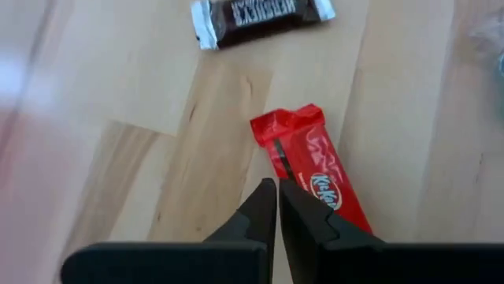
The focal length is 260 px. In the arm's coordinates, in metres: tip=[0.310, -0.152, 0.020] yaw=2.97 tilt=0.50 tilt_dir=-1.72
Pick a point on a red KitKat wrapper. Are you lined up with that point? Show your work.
Red KitKat wrapper: at (316, 177)
Where the gripper would land: (274, 188)
Gap right in the picture ≈ 0.019 m
Gap up in the picture ≈ 0.005 m
Picture right, in the arm's axes = (cos(yaw), sin(yaw)) = (cos(2.97), sin(2.97)) = (-0.985, 0.171)
Picture up, in the arm's axes = (-sin(yaw), cos(yaw)) = (-0.171, -0.985)
Move = gap right × picture right + gap up × picture up = 0.019 × (-0.985, 0.171) + 0.005 × (-0.171, -0.985) = (-0.020, -0.002) m
New position = tip + move = (0.310, -0.152) + (-0.020, -0.002) = (0.290, -0.154) m
Distance to move = √((-0.020)² + (-0.002)²) = 0.02010 m
Lined up (within 0.02 m)? 0.02010 ≥ 0.02, so no
